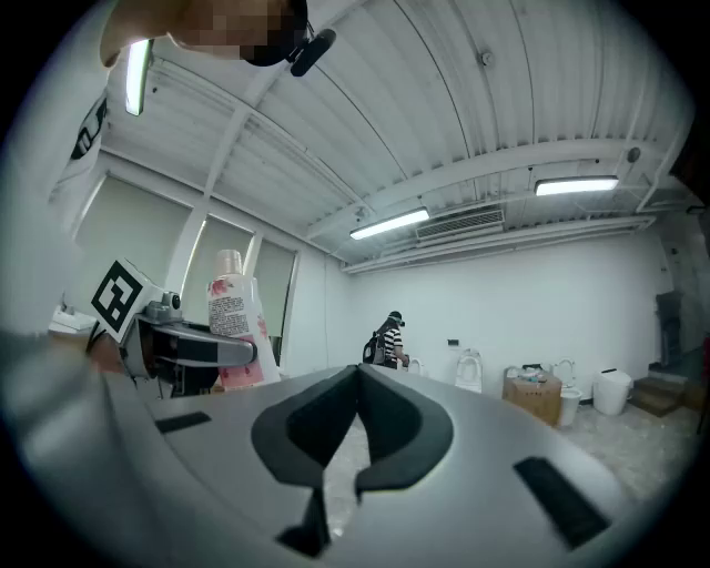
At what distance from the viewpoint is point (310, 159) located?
160.0cm

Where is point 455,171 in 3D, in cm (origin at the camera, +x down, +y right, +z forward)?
(-122.6, 106.4, 145.9)

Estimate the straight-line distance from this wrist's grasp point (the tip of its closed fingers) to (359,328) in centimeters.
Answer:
378.7

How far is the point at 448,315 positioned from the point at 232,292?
3124 millimetres

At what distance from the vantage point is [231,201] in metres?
2.027

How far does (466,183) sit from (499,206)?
79.2 centimetres

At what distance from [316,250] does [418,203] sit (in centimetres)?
227.1

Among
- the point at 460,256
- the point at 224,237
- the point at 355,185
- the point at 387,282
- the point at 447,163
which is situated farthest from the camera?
the point at 387,282

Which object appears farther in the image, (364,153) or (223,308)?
(364,153)

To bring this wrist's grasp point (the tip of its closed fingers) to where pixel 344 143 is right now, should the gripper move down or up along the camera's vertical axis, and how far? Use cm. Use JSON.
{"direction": "up", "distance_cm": 150.8}

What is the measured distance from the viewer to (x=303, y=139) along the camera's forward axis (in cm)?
137.1

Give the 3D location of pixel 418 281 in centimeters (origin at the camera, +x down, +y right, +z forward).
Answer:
(-5.9, 121.8, 320.1)

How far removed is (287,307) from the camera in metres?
2.943

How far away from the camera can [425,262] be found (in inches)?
122.64

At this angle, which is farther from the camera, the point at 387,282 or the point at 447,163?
the point at 387,282

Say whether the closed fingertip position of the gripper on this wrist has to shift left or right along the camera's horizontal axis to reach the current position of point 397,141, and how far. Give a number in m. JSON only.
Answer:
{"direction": "right", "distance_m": 0.411}

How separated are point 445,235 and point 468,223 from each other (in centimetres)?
44.3

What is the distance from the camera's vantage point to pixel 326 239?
3.365 metres

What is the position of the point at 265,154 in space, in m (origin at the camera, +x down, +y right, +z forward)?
(-1.514, -1.070, 1.520)

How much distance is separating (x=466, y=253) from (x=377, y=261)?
1687mm

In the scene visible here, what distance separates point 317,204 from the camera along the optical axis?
2.405m

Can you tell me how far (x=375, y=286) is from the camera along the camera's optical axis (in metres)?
3.800

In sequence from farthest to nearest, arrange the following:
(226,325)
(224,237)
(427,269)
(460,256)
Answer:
(427,269)
(460,256)
(224,237)
(226,325)

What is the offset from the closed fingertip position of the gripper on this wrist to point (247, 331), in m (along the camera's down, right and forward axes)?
(0.002, -0.122, 0.067)

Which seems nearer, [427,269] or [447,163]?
[447,163]

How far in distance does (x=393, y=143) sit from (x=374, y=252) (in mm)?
2393

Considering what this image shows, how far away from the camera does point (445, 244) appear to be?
8.360ft
